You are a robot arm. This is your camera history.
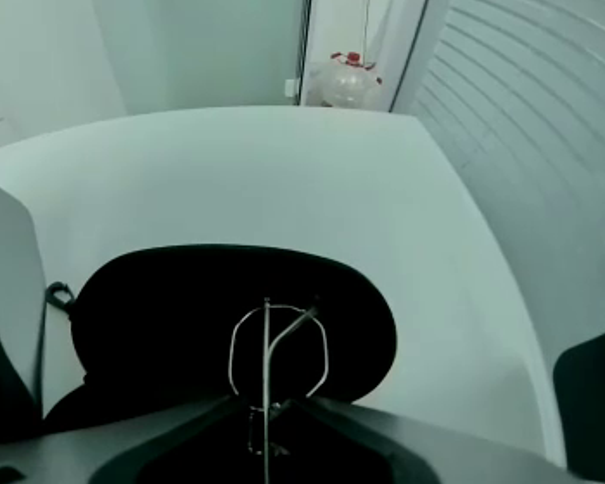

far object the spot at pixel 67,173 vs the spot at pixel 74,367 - The spot at pixel 67,173.
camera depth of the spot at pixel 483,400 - 14.7 centimetres.
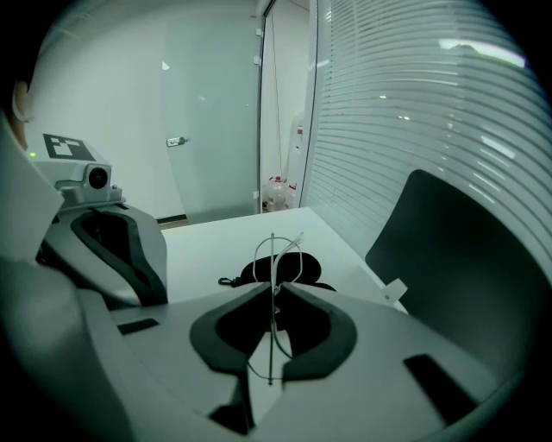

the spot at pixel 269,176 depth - 159.8 centimetres.
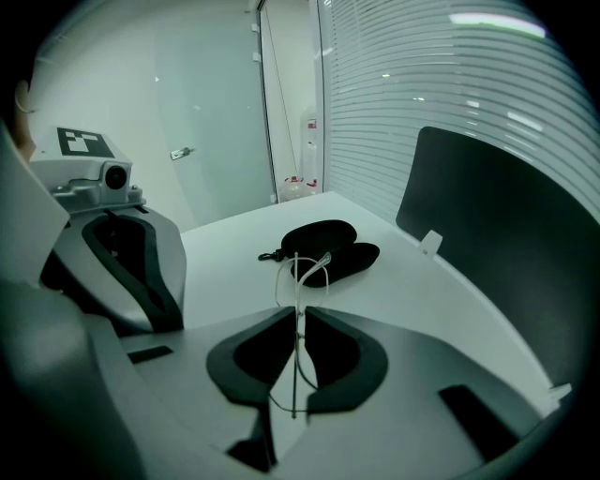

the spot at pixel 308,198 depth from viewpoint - 50.3 centimetres.
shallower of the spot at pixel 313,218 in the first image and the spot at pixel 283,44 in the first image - The spot at pixel 313,218 in the first image.
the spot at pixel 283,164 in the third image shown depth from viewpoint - 149.8 centimetres.
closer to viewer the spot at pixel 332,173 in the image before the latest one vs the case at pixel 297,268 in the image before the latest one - The case at pixel 297,268 in the image before the latest one.
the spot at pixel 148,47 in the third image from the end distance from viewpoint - 88.7 centimetres.
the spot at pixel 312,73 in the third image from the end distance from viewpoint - 128.2 centimetres.
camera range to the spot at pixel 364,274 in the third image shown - 24.0 centimetres.
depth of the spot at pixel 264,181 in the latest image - 131.5 centimetres.
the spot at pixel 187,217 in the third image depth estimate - 115.9 centimetres.
